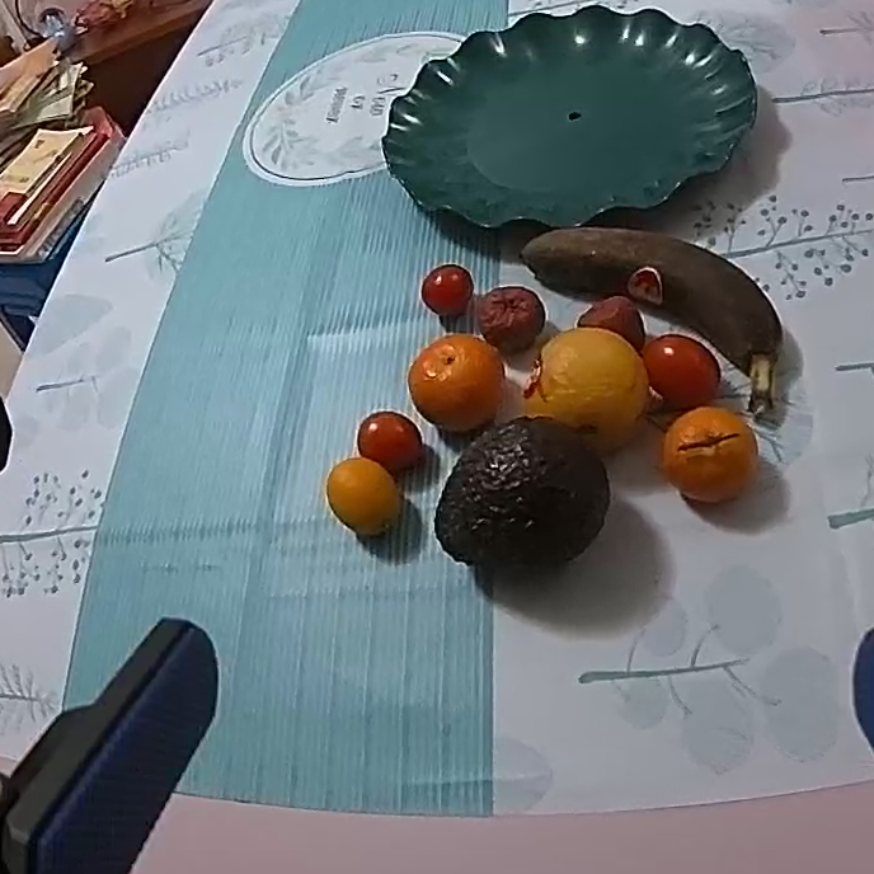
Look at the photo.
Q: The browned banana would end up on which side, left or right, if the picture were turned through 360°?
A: Right
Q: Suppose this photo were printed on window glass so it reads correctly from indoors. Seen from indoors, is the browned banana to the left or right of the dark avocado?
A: Right
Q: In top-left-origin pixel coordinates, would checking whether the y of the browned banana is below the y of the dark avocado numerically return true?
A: Yes
